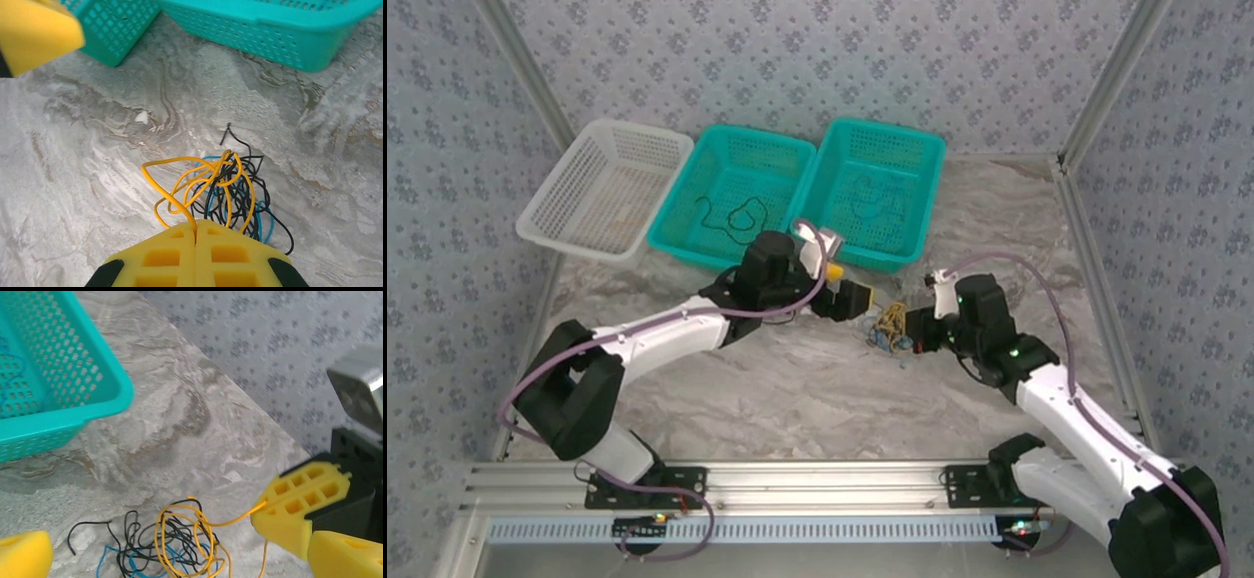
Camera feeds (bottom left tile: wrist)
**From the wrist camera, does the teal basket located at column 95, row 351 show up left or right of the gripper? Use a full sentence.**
To line up with the teal basket located at column 95, row 351, the gripper must shift left.

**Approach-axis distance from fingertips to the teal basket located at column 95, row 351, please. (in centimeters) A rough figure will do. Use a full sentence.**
In the pointing direction, the distance still to close between the jaws and the teal basket located at column 95, row 351 is 19 cm.

